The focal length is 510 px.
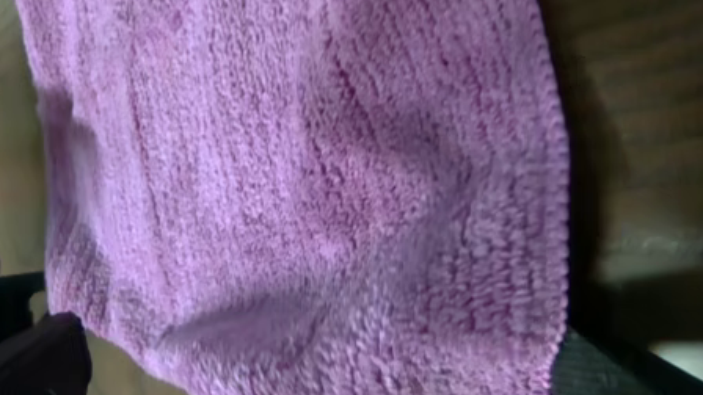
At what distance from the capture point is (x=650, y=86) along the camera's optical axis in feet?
0.268

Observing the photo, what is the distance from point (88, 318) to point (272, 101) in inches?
7.23

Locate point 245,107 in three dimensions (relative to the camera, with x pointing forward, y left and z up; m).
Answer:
(0.153, 0.033, 0.028)

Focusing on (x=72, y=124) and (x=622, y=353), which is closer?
(x=622, y=353)

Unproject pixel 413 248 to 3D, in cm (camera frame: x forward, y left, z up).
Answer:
(11.0, -1.3, -1.1)

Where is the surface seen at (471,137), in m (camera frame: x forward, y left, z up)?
(0.102, -0.023, 0.012)

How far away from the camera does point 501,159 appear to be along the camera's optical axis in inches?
3.82

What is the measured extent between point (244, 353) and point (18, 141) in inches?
13.90

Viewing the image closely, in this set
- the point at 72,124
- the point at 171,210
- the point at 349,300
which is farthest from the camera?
the point at 72,124

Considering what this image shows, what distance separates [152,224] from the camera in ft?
0.700

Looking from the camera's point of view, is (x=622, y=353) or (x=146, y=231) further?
(x=146, y=231)

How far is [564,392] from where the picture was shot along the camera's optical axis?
9.6cm

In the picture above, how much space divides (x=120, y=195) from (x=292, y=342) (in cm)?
14.9

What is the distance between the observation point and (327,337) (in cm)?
11.5

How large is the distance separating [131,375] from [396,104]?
23.2 cm

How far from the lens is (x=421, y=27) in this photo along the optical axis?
0.338 feet

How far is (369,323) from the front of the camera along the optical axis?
0.352 feet

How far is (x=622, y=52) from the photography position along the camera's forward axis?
0.274ft

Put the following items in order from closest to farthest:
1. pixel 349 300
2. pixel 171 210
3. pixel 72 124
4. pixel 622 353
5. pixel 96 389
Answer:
pixel 622 353 → pixel 349 300 → pixel 171 210 → pixel 72 124 → pixel 96 389

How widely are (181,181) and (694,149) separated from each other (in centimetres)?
16.2

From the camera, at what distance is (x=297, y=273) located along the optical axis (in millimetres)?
147

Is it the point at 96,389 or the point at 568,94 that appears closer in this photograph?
the point at 568,94

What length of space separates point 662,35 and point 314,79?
2.82 inches
